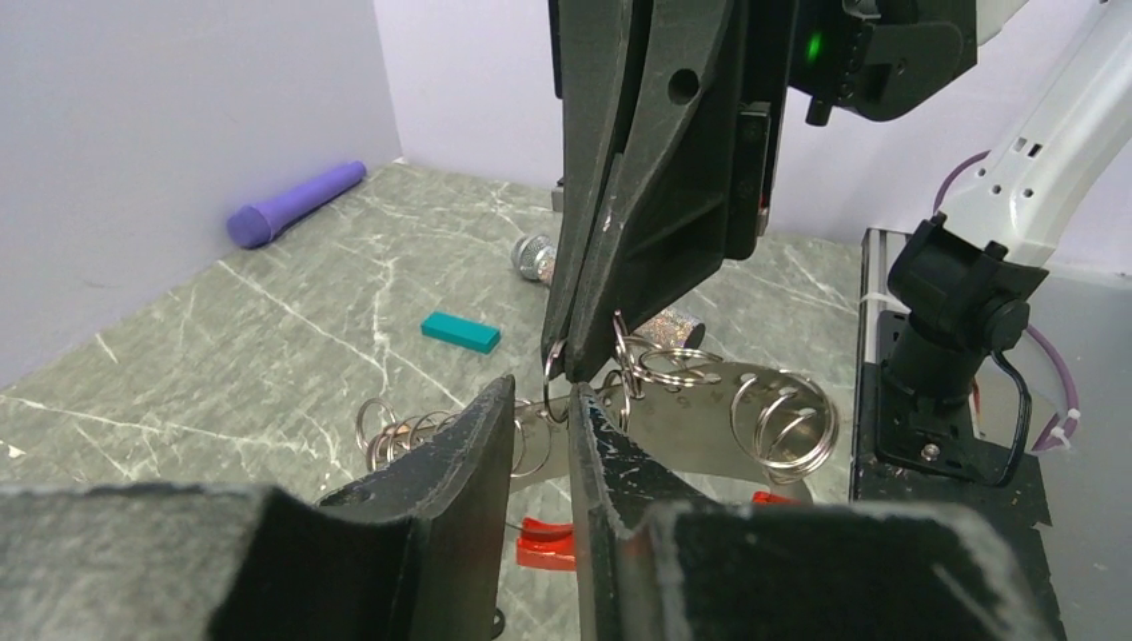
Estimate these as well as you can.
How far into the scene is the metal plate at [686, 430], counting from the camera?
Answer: Around 156 mm.
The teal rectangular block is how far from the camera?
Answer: That's 554 mm.
